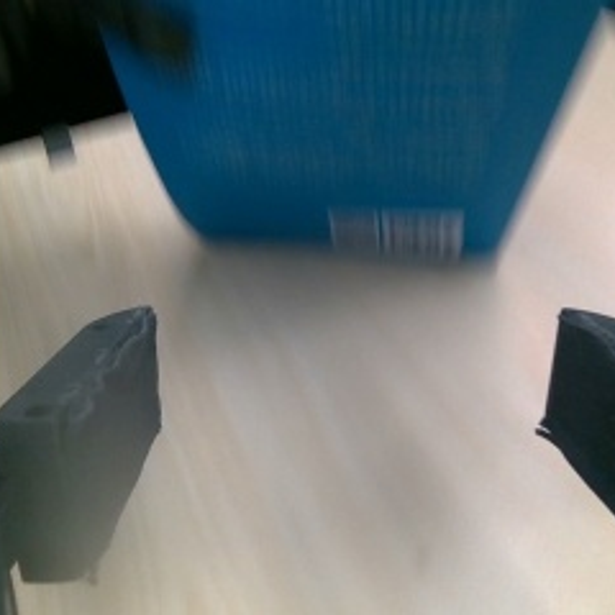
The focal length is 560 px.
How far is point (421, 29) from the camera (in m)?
0.206
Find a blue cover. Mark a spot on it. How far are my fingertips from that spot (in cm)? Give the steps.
Where the fingertips would meet: pixel (348, 339), depth ≈ 11.2 cm
Blue cover: pixel (344, 131), depth ≈ 25.0 cm
Ahead = object depth − fingertip depth = 25.0 − 11.2 = 13.8 cm
Right of the fingertips ≈ 0.9 cm
Down from the fingertips ≈ -8.5 cm
Total distance = √(ahead² + right² + down²) = √(13.8² + 0.9² + (-8.5)²) = 16.2 cm
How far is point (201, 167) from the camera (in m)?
0.280
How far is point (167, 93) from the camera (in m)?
0.243
